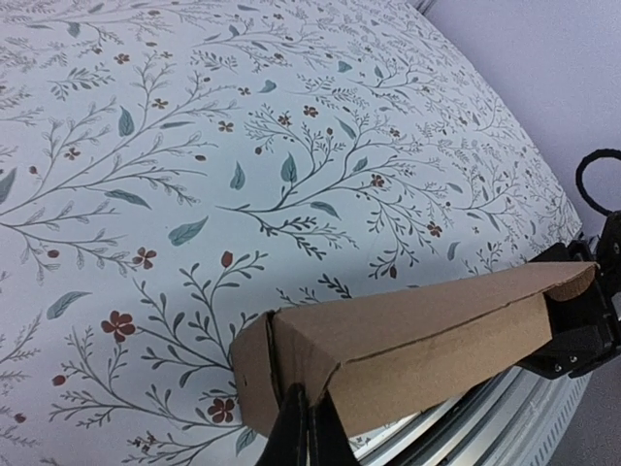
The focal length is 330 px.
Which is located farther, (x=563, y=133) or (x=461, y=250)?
(x=563, y=133)

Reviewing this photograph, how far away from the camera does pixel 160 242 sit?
0.200 m

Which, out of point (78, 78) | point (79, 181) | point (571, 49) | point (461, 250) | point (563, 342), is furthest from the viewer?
point (571, 49)

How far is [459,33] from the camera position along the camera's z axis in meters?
0.693

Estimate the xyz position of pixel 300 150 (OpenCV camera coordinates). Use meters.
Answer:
(-0.006, -0.068, 0.284)

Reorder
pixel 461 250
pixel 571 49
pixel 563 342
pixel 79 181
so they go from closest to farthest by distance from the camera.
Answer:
pixel 563 342
pixel 79 181
pixel 461 250
pixel 571 49

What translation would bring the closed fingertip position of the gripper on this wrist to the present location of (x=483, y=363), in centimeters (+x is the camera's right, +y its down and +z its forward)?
(8.0, 0.9, 3.5)

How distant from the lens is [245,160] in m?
0.258

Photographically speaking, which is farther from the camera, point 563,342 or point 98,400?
point 563,342

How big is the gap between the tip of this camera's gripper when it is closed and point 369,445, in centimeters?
13.8

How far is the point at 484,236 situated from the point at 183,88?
1.140 feet

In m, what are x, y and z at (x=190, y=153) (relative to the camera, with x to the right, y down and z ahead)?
(-0.090, -0.057, 0.240)

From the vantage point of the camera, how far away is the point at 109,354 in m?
0.156

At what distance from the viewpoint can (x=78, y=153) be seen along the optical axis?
0.202 m

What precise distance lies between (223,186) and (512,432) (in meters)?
0.338

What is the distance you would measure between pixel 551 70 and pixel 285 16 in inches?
22.71

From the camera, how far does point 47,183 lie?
18.2cm

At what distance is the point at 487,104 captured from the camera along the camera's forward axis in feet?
1.807

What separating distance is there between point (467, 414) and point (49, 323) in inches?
12.37

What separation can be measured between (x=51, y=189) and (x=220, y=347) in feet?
0.522

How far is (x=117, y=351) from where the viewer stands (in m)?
0.159

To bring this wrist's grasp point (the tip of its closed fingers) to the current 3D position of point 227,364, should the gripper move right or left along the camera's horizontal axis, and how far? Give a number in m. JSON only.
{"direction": "left", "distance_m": 0.048}

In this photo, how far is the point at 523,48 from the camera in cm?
56.6

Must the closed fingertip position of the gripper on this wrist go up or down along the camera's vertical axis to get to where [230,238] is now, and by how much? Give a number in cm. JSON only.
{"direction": "up", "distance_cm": 4.6}

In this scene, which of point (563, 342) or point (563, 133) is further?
point (563, 133)

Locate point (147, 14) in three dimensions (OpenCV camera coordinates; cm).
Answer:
(-19.0, -25.3, 30.4)

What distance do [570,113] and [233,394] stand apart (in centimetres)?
77.3
